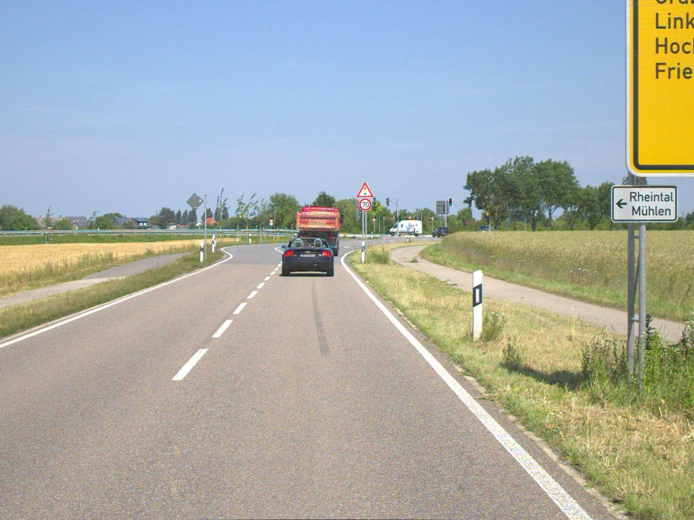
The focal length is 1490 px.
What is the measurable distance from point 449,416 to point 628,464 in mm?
2954

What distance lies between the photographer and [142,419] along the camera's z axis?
12.2 meters

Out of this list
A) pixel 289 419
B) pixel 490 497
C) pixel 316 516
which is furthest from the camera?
pixel 289 419

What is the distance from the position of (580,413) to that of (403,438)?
1.81 m

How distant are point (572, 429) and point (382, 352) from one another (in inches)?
310

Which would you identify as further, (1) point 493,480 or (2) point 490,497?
(1) point 493,480

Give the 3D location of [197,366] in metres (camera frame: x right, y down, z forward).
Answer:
(-1.70, 1.20, 16.81)

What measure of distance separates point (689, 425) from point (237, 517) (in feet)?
17.1

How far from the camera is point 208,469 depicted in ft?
31.6

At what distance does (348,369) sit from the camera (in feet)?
54.2

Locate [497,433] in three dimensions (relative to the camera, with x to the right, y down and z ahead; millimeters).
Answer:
(1153, 1327, 11436)

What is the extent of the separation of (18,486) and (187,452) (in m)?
1.69

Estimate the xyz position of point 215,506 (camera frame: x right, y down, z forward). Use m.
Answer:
(-0.74, 1.37, 8.31)

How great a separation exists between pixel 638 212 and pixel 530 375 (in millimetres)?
2810

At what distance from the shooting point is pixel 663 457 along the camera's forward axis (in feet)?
32.2

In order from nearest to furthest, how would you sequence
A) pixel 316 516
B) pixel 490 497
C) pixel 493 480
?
pixel 316 516, pixel 490 497, pixel 493 480

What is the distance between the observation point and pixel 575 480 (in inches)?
366

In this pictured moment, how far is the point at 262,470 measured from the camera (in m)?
9.54

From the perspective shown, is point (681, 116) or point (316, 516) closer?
point (316, 516)

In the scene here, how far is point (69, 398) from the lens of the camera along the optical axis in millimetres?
13631

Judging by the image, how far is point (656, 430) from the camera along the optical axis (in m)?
11.7

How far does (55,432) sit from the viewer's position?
37.4 feet

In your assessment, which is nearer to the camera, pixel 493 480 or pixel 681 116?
pixel 493 480
